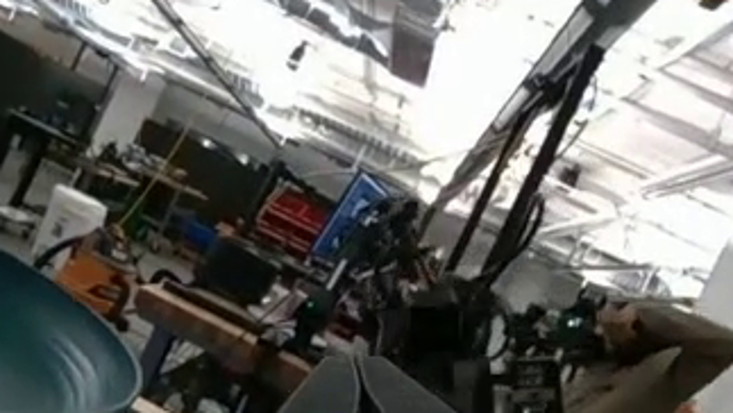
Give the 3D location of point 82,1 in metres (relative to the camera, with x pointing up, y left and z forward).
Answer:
(1.609, 2.231, 5.684)

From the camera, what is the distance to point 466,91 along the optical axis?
5.844 metres

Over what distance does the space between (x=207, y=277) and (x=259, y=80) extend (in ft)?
12.099

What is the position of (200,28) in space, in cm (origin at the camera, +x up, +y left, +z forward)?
(139.4, 131.5, 578.9)

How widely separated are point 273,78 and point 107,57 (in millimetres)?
1313

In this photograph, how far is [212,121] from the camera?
5.747 metres

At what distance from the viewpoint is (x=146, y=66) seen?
5.743 metres

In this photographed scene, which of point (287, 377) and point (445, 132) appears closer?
point (287, 377)

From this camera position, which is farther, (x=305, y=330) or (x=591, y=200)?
(x=591, y=200)

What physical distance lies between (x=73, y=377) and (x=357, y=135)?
18.332 ft

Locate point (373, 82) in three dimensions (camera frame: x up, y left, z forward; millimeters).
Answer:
(956, -33, 5862)

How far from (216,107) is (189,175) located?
23.87 inches

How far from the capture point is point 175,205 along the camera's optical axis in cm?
549.5

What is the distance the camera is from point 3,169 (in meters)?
5.480

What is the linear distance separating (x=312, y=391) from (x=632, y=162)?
5.918 meters

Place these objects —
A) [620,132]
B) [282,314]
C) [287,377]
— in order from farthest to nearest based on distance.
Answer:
[620,132] > [282,314] > [287,377]

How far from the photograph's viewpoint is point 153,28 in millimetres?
5756

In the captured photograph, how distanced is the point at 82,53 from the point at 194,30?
0.888 metres

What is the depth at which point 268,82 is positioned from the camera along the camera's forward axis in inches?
229.55

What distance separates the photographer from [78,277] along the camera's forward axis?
462.5 cm

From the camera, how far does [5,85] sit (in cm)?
550.6

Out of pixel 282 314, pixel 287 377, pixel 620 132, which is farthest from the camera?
pixel 620 132
